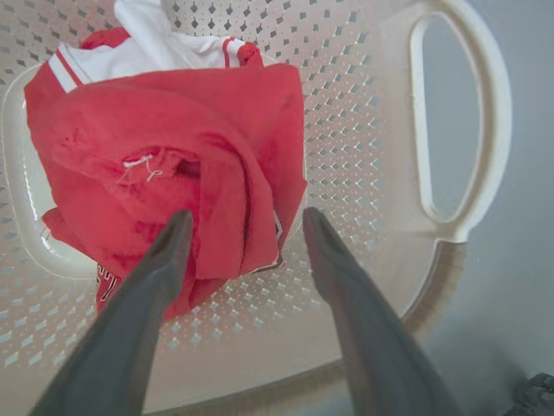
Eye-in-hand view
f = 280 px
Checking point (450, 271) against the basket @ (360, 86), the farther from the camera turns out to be the basket @ (360, 86).
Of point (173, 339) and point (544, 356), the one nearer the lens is point (173, 339).
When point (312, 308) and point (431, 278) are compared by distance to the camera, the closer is point (431, 278).
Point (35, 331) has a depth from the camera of 0.169 m.
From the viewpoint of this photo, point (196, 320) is 0.192 m away.
